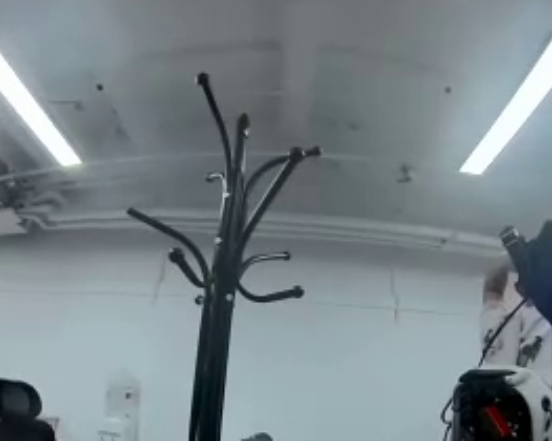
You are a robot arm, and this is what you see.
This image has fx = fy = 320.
Taking depth into account, point 139,78 and point 284,332 are 2.71 metres apart.
Point 139,78 lies at roughly 2.84 metres from the camera.
Point 116,248 lies at roughly 3.33 metres from the camera.
